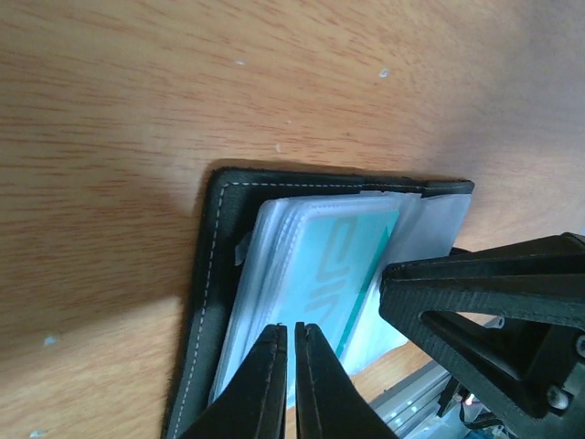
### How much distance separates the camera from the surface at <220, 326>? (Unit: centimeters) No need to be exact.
about 11 centimeters

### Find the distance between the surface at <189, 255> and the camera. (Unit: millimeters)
about 94 millimeters

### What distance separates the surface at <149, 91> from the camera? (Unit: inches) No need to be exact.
about 3 inches

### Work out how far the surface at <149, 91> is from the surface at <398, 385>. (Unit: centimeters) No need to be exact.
about 29 centimeters

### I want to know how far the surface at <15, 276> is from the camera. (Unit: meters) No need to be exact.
about 0.07 meters

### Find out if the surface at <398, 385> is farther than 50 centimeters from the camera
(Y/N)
N

